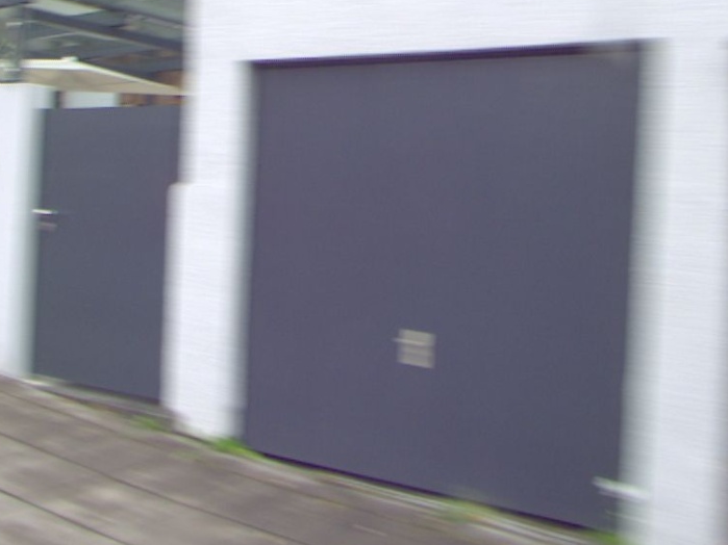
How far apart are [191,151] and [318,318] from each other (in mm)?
1218

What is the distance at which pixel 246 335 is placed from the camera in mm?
5646

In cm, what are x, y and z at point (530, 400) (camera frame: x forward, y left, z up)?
(465, -75, -55)

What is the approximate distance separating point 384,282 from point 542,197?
0.93 meters

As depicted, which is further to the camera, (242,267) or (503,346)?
(242,267)

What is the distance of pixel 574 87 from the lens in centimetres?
446

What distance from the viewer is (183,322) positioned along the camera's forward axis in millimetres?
5779

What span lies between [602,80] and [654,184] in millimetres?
511

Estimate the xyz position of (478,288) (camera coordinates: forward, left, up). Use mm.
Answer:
(4768, -533, -71)

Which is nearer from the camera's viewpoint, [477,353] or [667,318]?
[667,318]

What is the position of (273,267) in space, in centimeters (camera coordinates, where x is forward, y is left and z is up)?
(550, 48, 3)

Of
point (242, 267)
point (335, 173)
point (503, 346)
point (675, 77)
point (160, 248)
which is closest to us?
point (675, 77)

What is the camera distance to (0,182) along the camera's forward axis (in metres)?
6.70

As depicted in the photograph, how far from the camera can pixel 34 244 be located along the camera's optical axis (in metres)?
6.66

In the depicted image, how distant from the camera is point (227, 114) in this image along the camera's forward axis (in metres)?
5.59

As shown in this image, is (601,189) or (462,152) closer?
(601,189)

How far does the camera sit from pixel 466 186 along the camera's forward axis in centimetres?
481

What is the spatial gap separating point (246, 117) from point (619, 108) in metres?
2.11

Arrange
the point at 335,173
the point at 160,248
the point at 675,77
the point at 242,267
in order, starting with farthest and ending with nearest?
the point at 160,248
the point at 242,267
the point at 335,173
the point at 675,77

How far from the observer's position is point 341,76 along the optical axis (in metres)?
5.23

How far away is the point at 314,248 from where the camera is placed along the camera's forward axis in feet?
17.5

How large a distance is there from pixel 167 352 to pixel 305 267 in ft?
3.73

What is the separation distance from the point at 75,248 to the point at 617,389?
141 inches
